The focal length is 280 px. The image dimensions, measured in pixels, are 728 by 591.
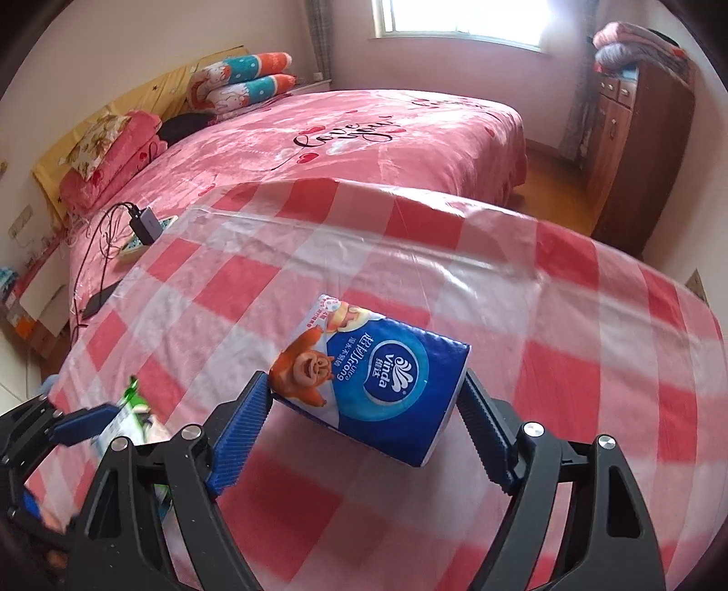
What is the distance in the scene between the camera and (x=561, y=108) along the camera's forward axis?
4.358 ft

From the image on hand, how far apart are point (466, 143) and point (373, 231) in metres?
0.57

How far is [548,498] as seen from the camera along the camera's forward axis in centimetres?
4.2

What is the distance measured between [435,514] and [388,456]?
0.04 m

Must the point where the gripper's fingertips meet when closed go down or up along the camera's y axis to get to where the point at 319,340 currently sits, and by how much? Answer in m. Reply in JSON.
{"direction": "up", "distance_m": 0.020}

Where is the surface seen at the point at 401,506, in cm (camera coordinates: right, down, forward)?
(1.5, 8.8, 9.7)

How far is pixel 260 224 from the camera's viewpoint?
243mm

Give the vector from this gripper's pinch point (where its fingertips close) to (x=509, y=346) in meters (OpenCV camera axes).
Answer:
(0.077, -0.012, 0.009)

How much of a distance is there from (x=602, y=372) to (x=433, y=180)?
43.6cm

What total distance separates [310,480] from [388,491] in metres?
0.04

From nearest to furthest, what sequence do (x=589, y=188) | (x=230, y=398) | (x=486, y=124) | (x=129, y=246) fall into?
1. (x=230, y=398)
2. (x=129, y=246)
3. (x=486, y=124)
4. (x=589, y=188)

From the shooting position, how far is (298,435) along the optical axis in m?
0.12

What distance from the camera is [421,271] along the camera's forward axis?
0.18 metres

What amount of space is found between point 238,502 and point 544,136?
249.5cm

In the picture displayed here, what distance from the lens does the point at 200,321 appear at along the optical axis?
0.580 ft

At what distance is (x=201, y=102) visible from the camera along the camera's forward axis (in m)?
1.31

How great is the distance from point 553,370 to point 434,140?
2.010 ft

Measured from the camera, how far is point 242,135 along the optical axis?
873 mm

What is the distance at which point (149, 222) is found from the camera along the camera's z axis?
0.41 meters

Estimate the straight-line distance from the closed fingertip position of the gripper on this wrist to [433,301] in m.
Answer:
0.06

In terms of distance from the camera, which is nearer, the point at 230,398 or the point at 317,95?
the point at 230,398

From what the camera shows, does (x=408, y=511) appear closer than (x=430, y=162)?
Yes

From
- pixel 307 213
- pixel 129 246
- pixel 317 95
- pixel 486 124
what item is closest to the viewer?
pixel 307 213

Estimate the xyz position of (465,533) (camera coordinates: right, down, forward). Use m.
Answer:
(0.042, 0.099, 0.084)

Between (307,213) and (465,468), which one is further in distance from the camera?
(307,213)

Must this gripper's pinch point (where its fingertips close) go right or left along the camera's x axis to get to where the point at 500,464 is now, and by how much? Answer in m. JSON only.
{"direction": "right", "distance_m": 0.039}

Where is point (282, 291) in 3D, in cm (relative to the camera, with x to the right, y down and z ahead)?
(-5.7, -0.6, 18.5)
